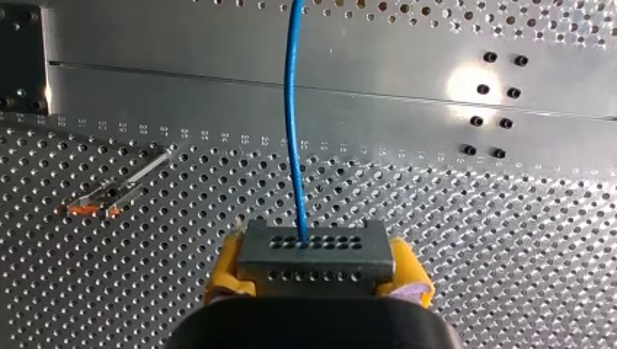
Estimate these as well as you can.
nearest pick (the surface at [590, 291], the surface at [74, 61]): The surface at [74, 61]
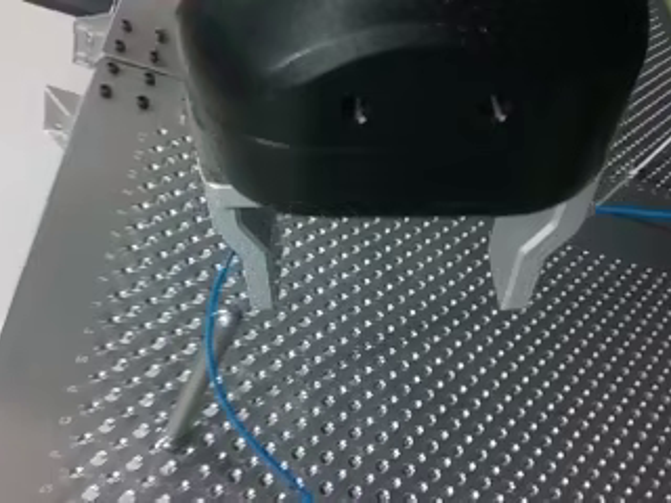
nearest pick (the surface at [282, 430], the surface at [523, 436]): The surface at [282, 430]
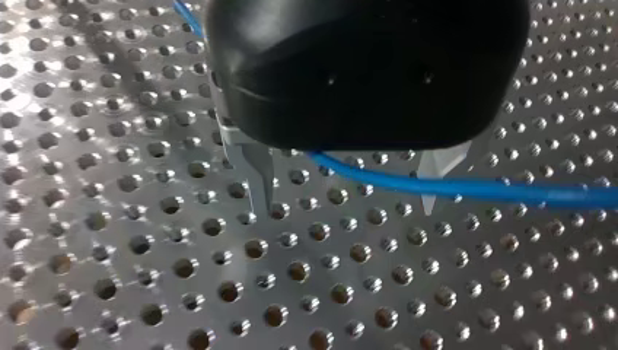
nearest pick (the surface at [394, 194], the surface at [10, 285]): The surface at [10, 285]
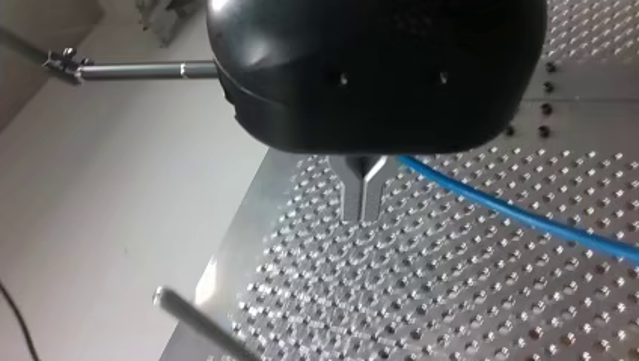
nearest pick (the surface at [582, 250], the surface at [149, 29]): The surface at [582, 250]
